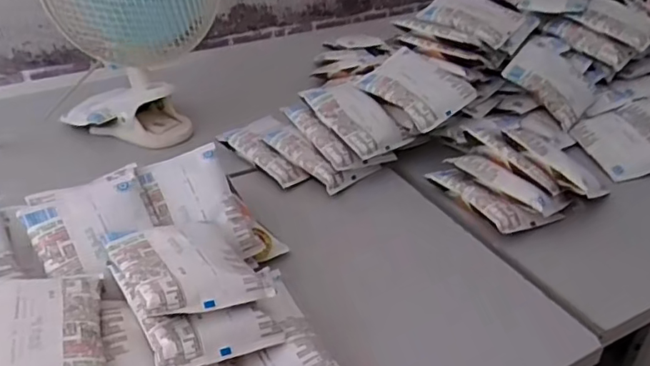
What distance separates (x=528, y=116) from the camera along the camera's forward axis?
80.7 centimetres

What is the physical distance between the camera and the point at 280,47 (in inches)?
47.58

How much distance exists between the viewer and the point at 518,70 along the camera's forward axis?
2.621ft

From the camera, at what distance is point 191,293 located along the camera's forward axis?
0.398 m

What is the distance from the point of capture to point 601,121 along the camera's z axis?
0.794 metres

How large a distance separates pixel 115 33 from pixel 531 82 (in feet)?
1.859

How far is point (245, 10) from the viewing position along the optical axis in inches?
50.13

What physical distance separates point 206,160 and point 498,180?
0.318 meters

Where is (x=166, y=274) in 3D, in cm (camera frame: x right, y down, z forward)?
(-11.4, 6.6, 41.0)

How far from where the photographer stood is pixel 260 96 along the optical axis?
1066 millimetres

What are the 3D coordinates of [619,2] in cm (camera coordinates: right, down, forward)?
(46.6, -28.5, 89.6)

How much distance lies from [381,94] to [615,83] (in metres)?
0.403

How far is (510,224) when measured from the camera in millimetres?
611

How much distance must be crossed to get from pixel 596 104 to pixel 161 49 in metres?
0.627

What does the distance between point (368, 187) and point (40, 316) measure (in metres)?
0.389

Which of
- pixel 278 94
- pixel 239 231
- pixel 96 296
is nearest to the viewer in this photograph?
pixel 96 296

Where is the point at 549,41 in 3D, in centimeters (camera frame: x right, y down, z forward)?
(33.3, -21.0, 84.0)

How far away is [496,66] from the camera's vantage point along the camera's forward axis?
2.704 ft

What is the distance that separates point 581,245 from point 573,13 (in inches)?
14.23

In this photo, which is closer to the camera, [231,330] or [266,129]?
[231,330]

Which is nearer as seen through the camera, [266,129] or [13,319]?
[13,319]

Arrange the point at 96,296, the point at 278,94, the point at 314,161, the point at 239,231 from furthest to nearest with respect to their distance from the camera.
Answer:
the point at 278,94
the point at 314,161
the point at 239,231
the point at 96,296

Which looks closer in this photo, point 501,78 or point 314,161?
point 314,161
